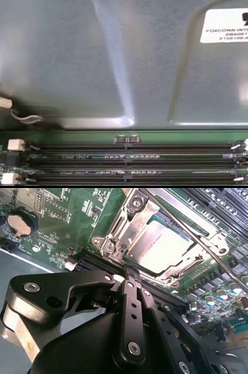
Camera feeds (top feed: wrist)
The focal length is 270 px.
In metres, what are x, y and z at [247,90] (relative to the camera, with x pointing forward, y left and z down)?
(0.122, -0.058, -0.001)

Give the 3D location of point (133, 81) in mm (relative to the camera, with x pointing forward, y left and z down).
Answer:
(117, -4, -5)

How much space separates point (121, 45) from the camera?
0.093 m

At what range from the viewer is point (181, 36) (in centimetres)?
8.5

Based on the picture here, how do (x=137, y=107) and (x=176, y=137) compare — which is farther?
(x=176, y=137)

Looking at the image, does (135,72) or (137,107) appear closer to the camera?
(135,72)

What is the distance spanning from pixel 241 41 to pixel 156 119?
85mm

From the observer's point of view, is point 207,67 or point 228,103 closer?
point 207,67

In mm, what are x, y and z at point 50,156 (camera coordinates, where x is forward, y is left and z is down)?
(180, 49, 42)

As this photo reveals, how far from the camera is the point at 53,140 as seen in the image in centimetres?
18.5

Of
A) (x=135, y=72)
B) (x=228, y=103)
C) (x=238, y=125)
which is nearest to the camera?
(x=135, y=72)

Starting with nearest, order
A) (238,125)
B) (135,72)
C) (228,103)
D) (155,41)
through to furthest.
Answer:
(155,41)
(135,72)
(228,103)
(238,125)

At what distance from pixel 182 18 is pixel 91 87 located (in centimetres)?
6.7

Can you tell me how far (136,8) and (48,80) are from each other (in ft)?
0.221

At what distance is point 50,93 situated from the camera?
0.140 m

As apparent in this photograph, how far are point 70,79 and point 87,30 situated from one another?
0.133 feet

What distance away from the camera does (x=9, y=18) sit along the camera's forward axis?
3.37 inches

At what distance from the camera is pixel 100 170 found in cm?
17.4

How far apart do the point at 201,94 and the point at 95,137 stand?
84 millimetres

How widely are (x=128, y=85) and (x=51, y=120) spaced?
0.077 m

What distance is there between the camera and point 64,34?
93 millimetres

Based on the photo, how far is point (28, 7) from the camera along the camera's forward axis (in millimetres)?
81

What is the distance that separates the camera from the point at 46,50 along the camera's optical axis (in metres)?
0.102
